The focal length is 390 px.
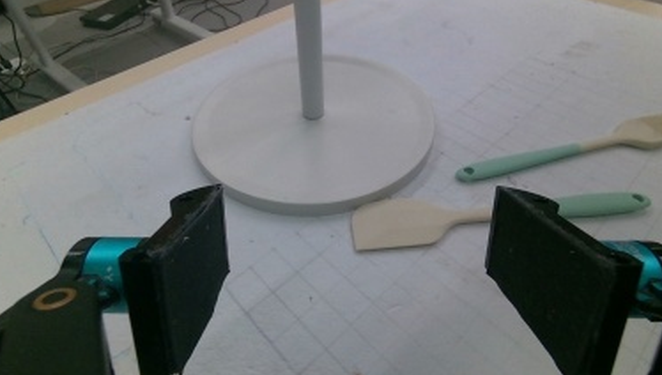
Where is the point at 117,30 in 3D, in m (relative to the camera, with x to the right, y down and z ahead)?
(-1.043, -0.766, 1.841)

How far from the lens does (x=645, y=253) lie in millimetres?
74

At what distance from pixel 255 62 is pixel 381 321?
0.313 metres

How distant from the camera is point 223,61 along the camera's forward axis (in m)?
0.423

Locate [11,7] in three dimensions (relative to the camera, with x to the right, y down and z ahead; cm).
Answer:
(-116.9, -65.8, 136.7)

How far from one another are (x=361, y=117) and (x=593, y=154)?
0.621 feet

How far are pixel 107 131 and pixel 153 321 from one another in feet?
1.077

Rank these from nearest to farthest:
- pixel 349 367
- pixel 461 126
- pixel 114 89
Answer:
pixel 349 367 < pixel 461 126 < pixel 114 89

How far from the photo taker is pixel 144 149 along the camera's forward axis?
1.060ft

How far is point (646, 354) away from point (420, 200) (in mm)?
149

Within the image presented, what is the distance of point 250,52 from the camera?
1.425 ft

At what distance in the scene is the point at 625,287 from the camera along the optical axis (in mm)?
64

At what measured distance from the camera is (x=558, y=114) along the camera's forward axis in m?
0.351

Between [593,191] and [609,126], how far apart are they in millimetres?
90

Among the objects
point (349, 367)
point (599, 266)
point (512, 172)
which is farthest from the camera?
point (512, 172)

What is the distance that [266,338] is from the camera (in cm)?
21.3

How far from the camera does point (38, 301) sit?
6.2 cm

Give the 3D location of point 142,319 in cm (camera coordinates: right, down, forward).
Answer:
(-3.5, 2.4, 7.0)

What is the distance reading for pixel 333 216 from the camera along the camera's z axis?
0.891ft

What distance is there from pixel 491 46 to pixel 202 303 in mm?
448

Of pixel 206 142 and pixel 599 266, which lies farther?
pixel 206 142

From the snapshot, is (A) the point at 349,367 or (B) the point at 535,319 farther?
(A) the point at 349,367

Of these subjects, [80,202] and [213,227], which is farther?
[80,202]
